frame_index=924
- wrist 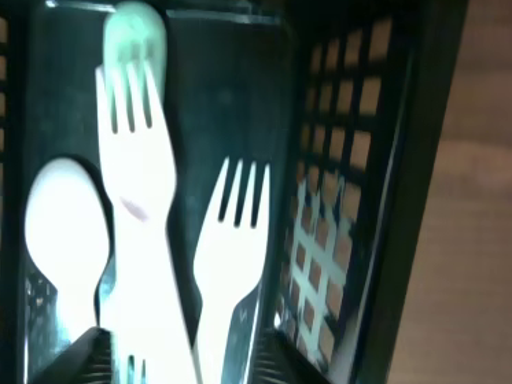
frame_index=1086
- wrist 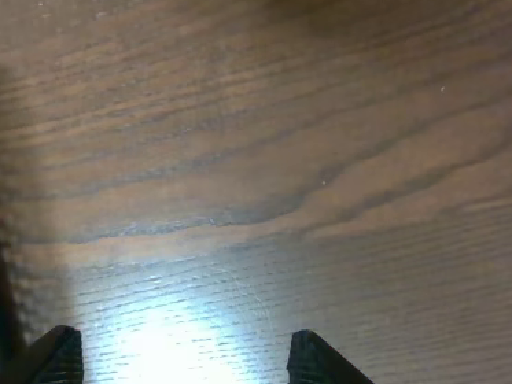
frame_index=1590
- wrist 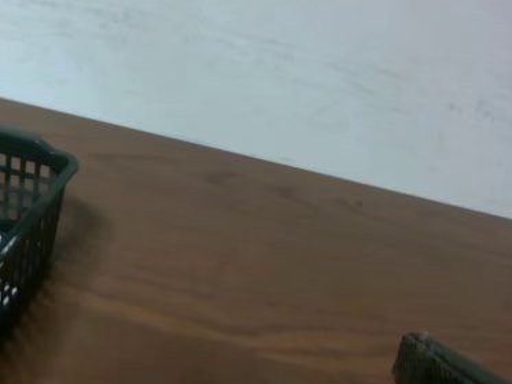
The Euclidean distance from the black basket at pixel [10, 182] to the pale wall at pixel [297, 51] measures 365 mm.
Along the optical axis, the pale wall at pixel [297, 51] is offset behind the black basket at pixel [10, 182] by 225 mm.
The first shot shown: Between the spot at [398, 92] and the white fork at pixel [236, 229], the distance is 93 mm.
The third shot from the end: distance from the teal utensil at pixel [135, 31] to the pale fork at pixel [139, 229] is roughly 70 mm
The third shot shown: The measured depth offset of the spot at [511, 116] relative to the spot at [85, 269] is 254 mm.
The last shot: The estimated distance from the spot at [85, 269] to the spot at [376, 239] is 323 mm.
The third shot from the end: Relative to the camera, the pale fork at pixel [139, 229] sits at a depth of 158 mm.
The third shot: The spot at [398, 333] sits 391 mm from the camera.
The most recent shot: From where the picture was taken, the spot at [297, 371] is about 322 mm away.
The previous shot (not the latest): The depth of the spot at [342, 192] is 232 mm.
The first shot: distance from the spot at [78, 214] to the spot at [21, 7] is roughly 77 mm
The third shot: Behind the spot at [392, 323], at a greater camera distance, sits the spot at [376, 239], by 122 mm.
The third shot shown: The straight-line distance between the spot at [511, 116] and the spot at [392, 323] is 342 mm.
